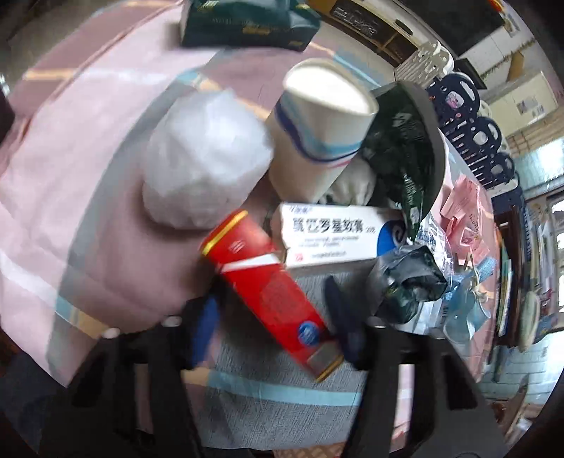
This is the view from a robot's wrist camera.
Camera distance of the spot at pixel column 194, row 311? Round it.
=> About 3 inches.
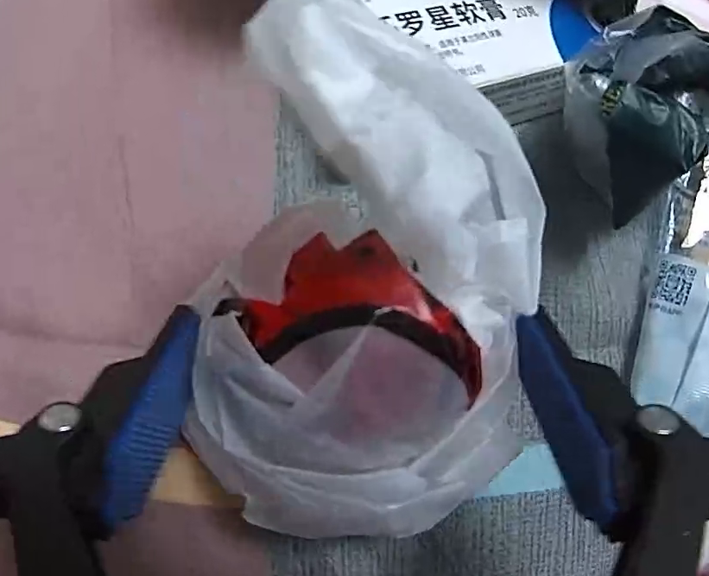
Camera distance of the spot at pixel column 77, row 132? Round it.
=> About 5 inches.
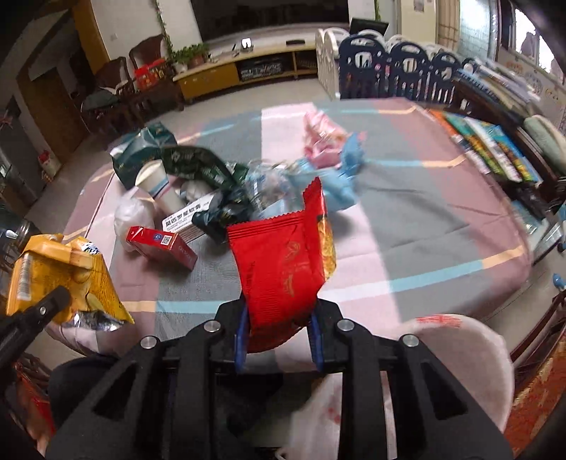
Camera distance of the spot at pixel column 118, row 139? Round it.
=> About 78 inches.
